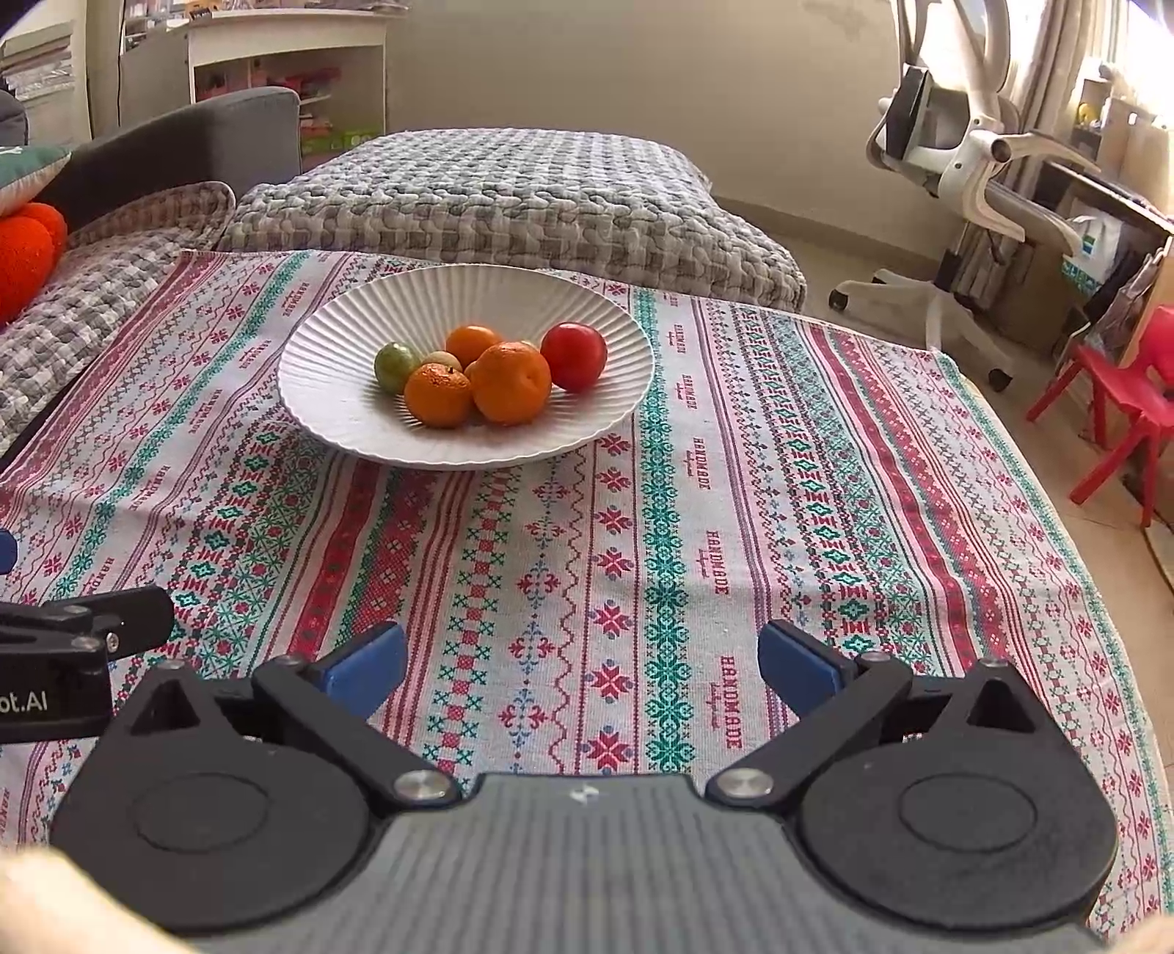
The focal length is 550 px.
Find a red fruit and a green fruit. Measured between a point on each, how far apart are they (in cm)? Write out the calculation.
Red fruit: at (574, 354), depth ≈ 28.0 cm
Green fruit: at (395, 368), depth ≈ 27.9 cm
Offset in the image plane ≈ 9.8 cm
Depth offset = 28.0 - 27.9 = 0.1 cm
Distance = √(offset in the image plane² + depth offset²) = √(9.8² + 0.1²) = 9.8 cm
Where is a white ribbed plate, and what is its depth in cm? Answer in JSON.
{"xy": [345, 412], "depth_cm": 25.9}
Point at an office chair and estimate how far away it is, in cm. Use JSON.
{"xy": [962, 177], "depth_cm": 74.8}
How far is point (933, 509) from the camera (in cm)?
28.8
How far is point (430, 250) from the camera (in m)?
0.440
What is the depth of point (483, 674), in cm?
19.9
